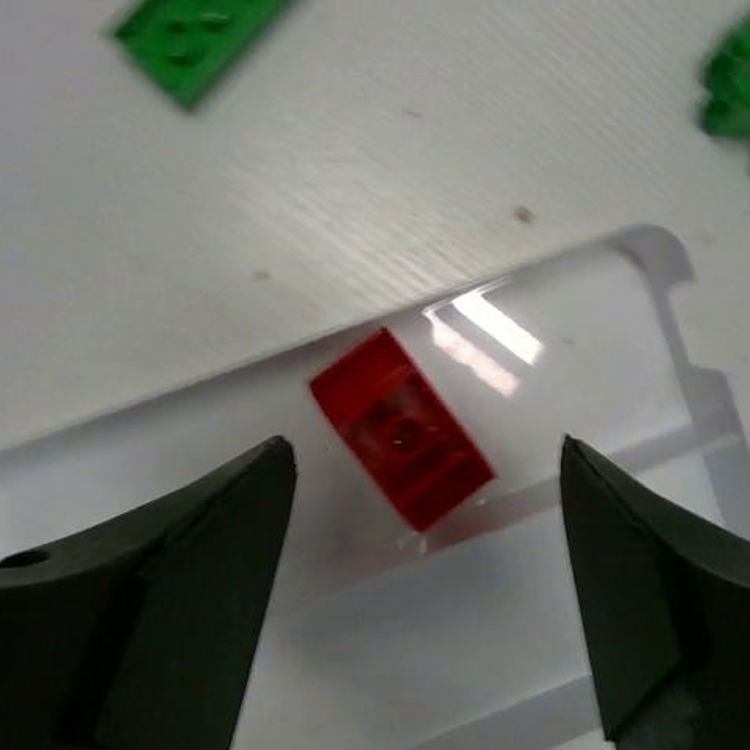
[request] What's the approach distance from the fingertips to the green lego at pixel <186, 42>, in meters? Leave out the unit.
[reply] 0.135
[request] is the green lego at pixel <186, 42> on the gripper's right side
[reply] No
[request] By how much, and which way, is the white tray at pixel <453, 639> off to the side of the gripper, in meters? Leave out the unit. Positive means left.
[reply] -0.007
